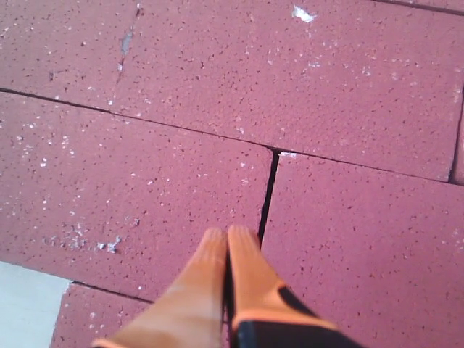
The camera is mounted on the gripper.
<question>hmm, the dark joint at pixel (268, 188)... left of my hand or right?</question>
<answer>right</answer>
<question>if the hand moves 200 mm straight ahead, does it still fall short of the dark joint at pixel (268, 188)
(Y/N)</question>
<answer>N</answer>
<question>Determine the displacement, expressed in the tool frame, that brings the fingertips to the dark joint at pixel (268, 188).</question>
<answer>right 28 mm, then down 34 mm, then forward 122 mm</answer>
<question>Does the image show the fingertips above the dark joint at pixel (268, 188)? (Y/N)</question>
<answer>N</answer>
